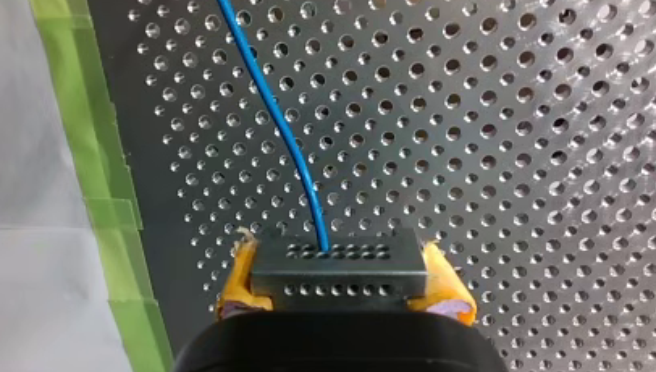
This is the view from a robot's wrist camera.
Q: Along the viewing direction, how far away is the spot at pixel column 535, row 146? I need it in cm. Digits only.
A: 29
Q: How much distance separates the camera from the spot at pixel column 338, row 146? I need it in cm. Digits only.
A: 32
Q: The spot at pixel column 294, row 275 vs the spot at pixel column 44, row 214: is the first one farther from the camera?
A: No.
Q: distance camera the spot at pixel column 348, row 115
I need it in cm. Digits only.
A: 31
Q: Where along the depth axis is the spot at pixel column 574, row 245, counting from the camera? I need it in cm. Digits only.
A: 31
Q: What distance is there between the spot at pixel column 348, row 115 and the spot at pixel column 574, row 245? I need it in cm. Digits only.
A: 17
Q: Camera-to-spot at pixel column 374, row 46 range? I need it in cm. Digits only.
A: 29
